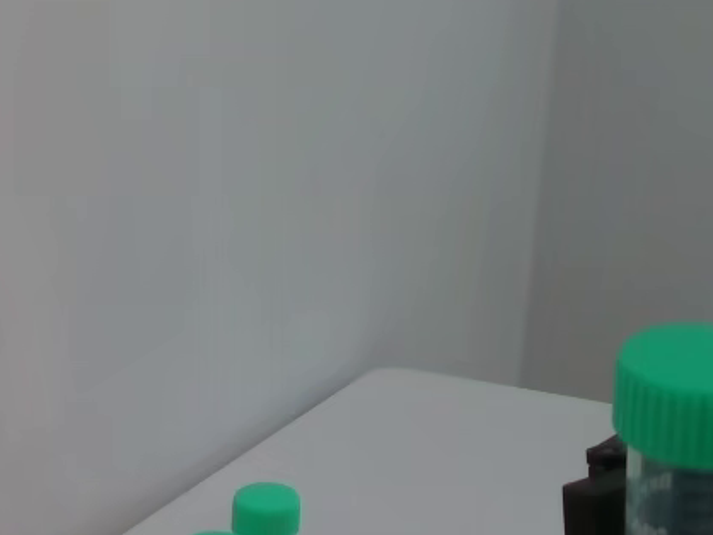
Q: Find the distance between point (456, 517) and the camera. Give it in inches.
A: 22.7in.
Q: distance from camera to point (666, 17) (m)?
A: 1.123m.
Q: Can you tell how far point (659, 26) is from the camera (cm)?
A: 112.8cm.
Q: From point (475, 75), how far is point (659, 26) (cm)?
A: 30.0cm.
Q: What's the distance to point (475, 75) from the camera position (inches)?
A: 37.2in.
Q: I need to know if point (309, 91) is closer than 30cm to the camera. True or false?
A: False.
